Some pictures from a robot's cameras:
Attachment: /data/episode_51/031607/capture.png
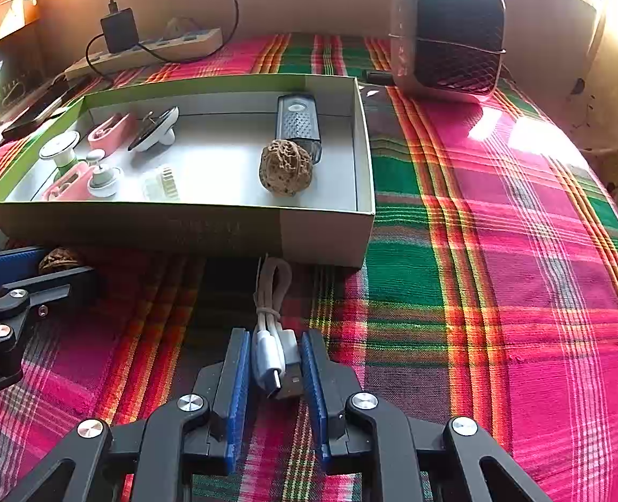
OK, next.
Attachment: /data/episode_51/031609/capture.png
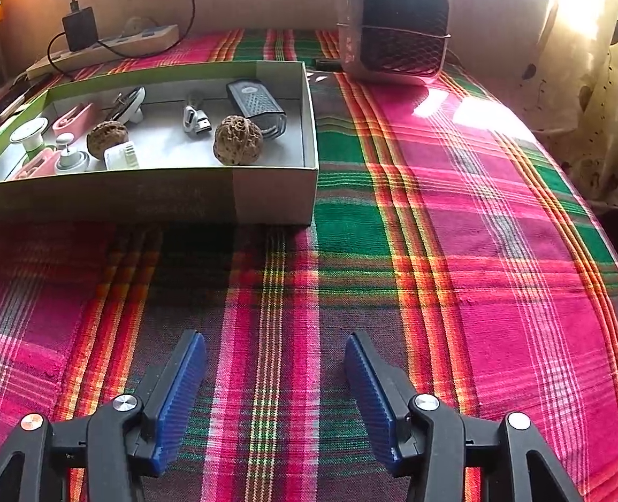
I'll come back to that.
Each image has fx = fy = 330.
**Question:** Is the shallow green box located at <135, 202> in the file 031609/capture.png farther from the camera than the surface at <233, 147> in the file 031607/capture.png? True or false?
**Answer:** False.

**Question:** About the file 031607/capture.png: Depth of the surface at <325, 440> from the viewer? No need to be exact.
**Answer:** 3 in.

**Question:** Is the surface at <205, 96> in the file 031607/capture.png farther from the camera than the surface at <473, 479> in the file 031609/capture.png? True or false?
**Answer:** True.

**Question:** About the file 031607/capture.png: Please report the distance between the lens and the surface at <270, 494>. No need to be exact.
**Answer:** 4 in.

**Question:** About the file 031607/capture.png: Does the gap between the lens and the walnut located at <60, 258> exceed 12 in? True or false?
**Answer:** False.

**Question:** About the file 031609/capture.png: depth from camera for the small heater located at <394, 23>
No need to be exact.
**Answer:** 10 in.

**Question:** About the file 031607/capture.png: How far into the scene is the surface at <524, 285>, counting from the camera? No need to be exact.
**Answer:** 6 in.

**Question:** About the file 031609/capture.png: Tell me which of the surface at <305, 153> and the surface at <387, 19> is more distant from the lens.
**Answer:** The surface at <387, 19>.

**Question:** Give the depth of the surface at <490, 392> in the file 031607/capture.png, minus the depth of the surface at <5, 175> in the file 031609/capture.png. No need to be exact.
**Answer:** -2 in.

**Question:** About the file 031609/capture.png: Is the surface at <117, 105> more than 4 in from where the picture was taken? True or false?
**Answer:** True.

